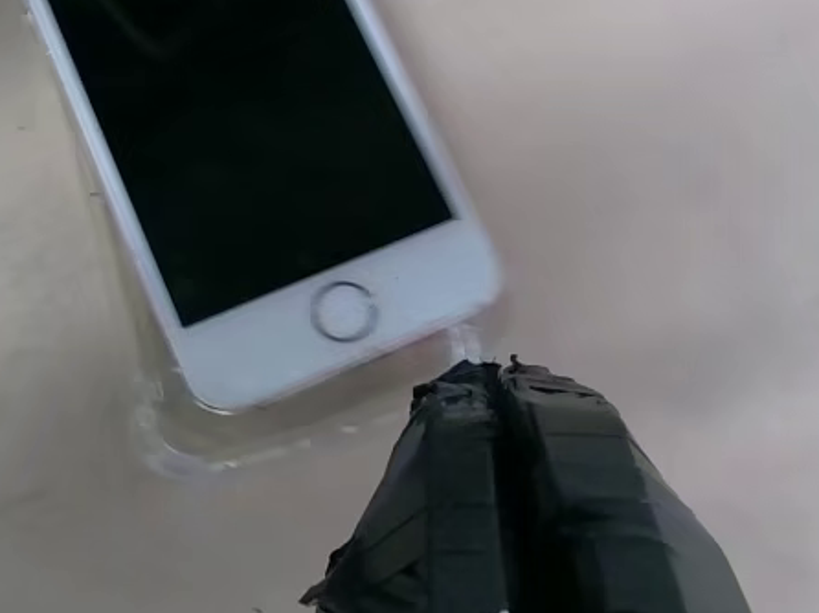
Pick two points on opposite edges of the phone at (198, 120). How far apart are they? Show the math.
Actual size: about 5.7 cm
Endpoints: (96, 164), (388, 39)
Size in the image = sqrt((388 - 96)^2 + (164 - 39)^2) = 318 px
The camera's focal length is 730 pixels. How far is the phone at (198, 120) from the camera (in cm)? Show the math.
Depth = focal length * actual size / size in the image = 730 * 5.7 / 318 = 13.1 cm
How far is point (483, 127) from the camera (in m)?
0.144
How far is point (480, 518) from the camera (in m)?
0.063
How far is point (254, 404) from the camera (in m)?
0.117
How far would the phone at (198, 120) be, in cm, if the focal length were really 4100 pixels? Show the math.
Depth = focal length * actual size / size in the image = 4100 * 5.7 / 318 = 73.5 cm
